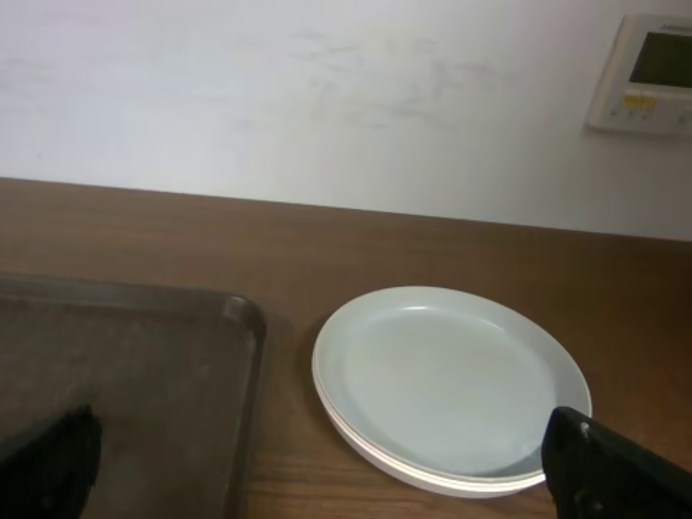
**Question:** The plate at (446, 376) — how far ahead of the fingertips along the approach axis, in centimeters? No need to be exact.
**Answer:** about 21 cm

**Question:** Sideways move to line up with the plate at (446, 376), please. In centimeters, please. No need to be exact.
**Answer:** 10 cm to the right

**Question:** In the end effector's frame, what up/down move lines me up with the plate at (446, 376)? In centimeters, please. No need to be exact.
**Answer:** 16 cm down

